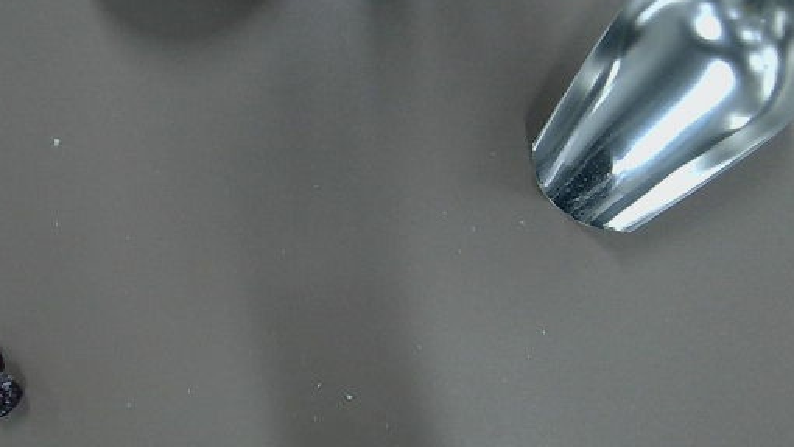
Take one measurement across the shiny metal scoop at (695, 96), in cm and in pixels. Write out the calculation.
Physical size ≈ 9.9 cm
Edges: (628, 0), (740, 160)
Size in pixels = √((740 - 628)² + (160 - 0)²) = 195 px
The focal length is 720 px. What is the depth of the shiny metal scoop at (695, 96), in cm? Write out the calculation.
Distance from the camera = focal length · physical size / size in pixels = 720 · 9.9 / 195 = 36.6 cm
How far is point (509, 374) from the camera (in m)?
0.409
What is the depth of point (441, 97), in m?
0.418
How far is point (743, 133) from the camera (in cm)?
36.2
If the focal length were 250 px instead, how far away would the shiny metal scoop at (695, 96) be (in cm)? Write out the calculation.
Distance from the camera = focal length · physical size / size in pixels = 250 · 9.9 / 195 = 12.7 cm
